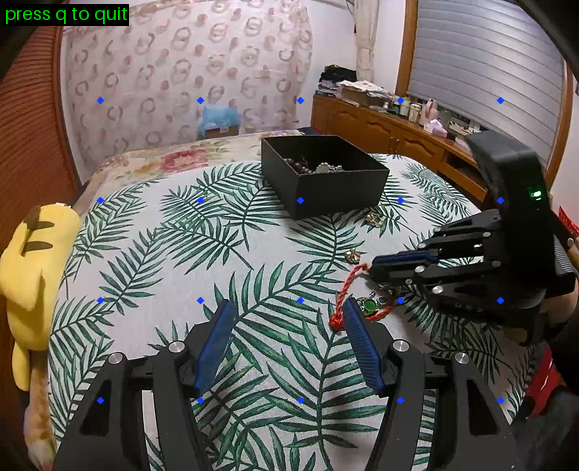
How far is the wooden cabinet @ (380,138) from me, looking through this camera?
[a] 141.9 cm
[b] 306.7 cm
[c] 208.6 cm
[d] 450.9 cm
[a] 141.9 cm
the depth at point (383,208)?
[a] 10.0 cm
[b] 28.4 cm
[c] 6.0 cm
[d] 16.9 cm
[b] 28.4 cm
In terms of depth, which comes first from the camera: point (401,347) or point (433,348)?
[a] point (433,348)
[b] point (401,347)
[b] point (401,347)
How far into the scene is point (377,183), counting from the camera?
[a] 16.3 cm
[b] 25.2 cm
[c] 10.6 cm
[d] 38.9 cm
[b] 25.2 cm
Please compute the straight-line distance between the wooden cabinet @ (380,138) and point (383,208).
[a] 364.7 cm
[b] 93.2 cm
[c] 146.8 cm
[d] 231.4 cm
[c] 146.8 cm
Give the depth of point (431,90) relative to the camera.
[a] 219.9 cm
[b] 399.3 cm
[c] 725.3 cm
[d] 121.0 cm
[d] 121.0 cm
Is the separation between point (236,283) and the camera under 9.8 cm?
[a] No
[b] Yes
[a] No
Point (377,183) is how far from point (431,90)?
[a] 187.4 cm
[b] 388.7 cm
[a] 187.4 cm
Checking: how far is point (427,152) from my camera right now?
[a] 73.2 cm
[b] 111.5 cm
[b] 111.5 cm
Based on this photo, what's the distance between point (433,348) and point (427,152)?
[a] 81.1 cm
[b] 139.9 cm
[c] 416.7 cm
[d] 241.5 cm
[b] 139.9 cm
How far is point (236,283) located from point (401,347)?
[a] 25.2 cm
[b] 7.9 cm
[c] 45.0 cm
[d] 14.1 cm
[d] 14.1 cm
